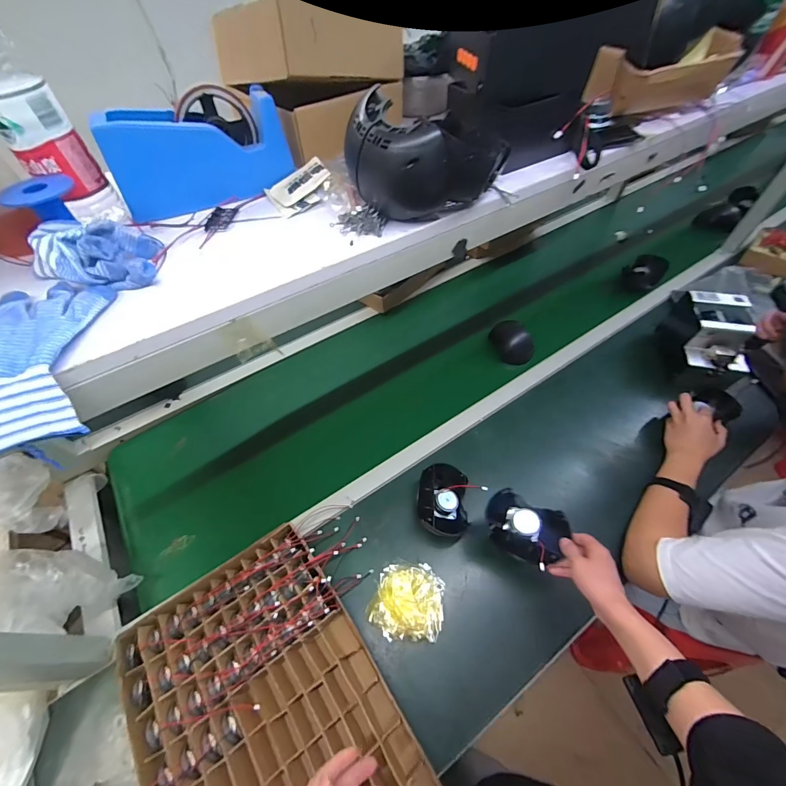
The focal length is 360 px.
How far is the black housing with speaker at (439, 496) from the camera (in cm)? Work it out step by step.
Opposite edges: (442, 462), (442, 537)
Actual size ≈ 14.4 cm
Apparent size = 537 - 462 = 75 px
Distance from the camera = focal length * actual size / apparent size = 360 * 14.4 / 75 = 69.1 cm
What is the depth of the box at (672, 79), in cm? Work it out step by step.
Opposite edges: (585, 85), (738, 60)
Actual size ≈ 22.6 cm
Apparent size = sqrt((738 - 585)^2 + (85 - 60)^2) = 155 px
Distance from the camera = focal length * actual size / apparent size = 360 * 22.6 / 155 = 52.5 cm
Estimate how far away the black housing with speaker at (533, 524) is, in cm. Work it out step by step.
Opposite edges: (488, 502), (569, 538)
Actual size ≈ 14.8 cm
Apparent size = sqrt((569 - 488)^2 + (538 - 502)^2) = 89 px
Distance from the camera = focal length * actual size / apparent size = 360 * 14.8 / 89 = 59.9 cm
